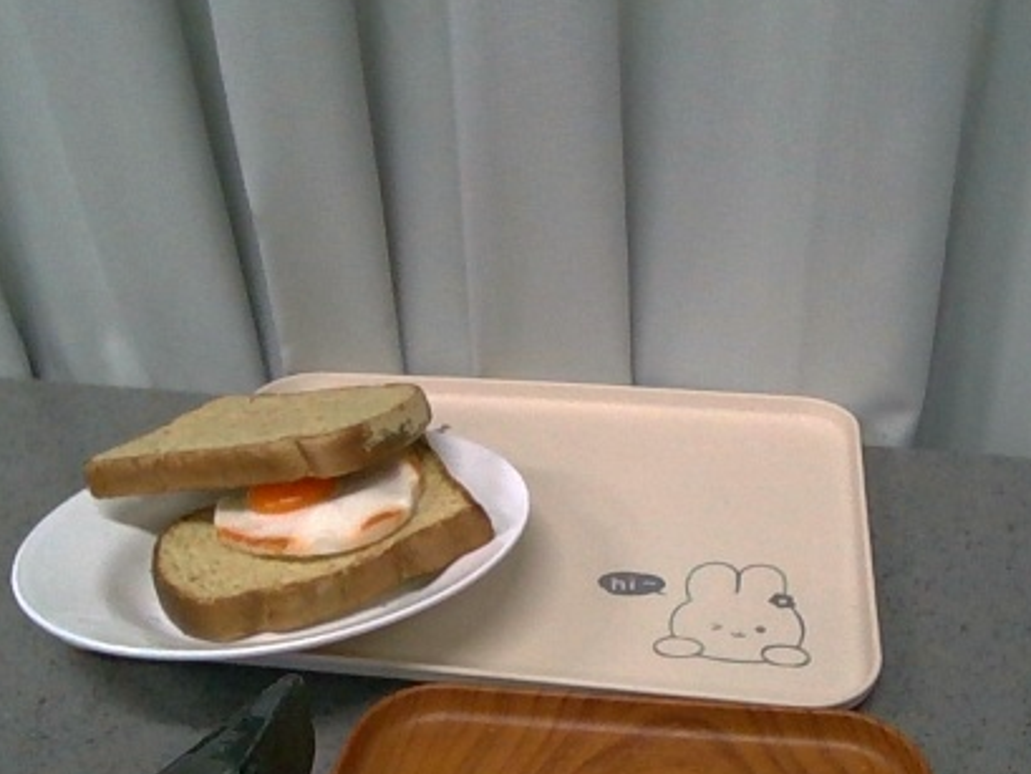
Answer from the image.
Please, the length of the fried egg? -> I'd guess 8.3 centimeters.
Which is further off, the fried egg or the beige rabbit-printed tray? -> The beige rabbit-printed tray sits farther back.
